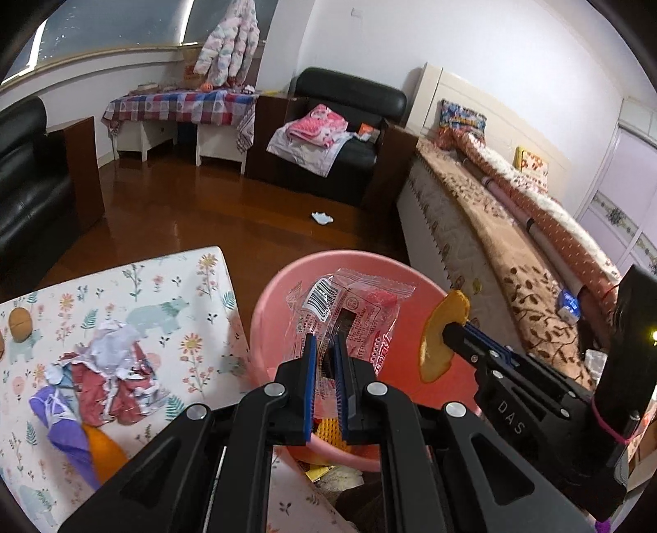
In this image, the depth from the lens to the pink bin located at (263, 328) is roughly nineteen centimetres.
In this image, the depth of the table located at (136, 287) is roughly twenty centimetres.
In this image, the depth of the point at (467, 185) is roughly eighty-three centimetres.
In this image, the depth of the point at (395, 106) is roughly one hundred forty-five centimetres.
